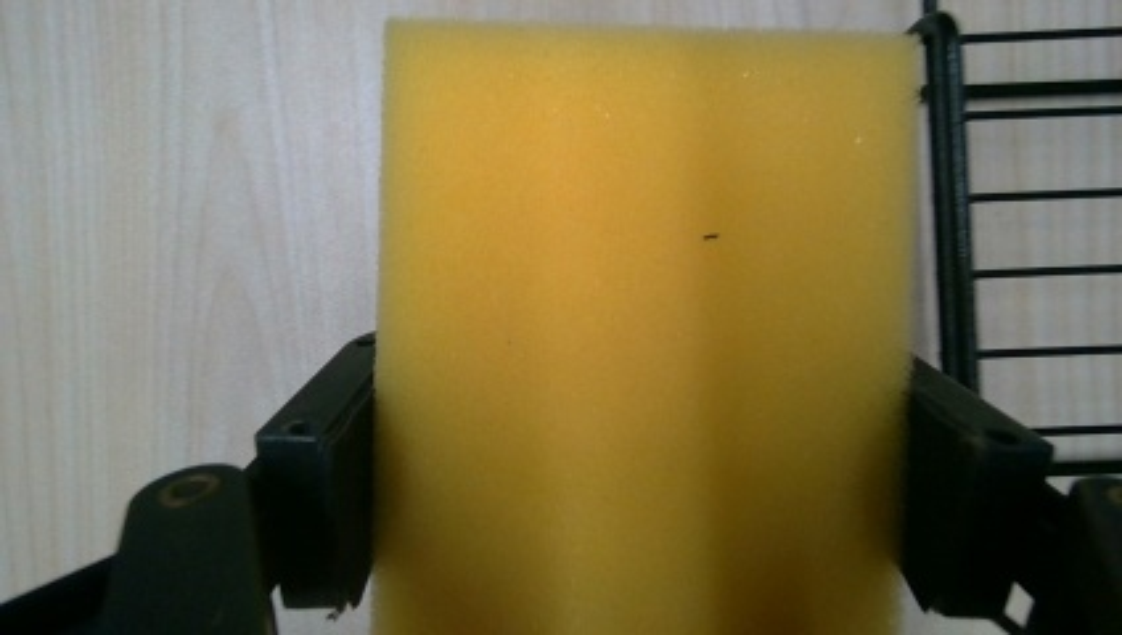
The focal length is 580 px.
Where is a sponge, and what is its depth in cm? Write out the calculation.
Position in the image: (636, 329)
Endpoints: (380, 327), (906, 341)
Size in pixels = sqrt((906 - 380)^2 + (341 - 327)^2) = 526 px
Physical size ≈ 6.8 cm
Depth = focal length * physical size / size in pixels = 580 * 6.8 / 526 = 7.5 cm
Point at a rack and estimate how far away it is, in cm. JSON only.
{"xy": [1017, 199], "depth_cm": 16.2}
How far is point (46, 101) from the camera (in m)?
0.155
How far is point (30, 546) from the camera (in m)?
0.156
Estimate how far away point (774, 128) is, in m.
0.071
